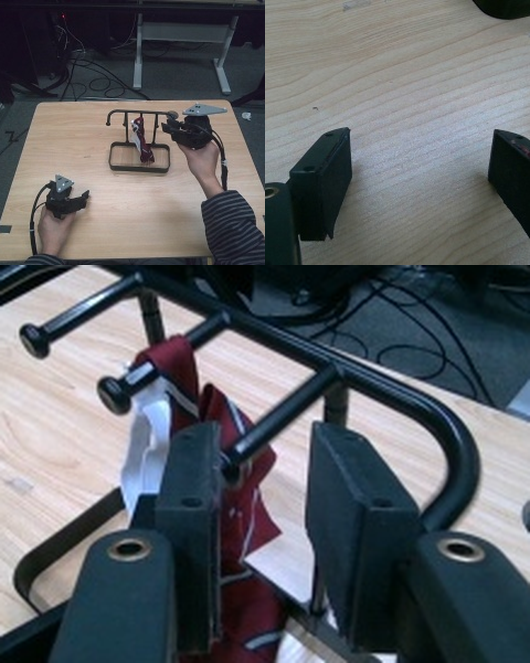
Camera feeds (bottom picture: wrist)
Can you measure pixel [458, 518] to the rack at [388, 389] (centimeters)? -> approximately 4.3 cm
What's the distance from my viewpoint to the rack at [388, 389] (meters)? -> approximately 0.147 m
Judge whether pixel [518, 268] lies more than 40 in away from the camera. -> yes
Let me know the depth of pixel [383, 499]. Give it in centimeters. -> approximately 7.9 cm
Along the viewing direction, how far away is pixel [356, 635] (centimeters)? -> approximately 8.5 cm
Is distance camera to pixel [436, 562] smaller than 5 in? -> yes
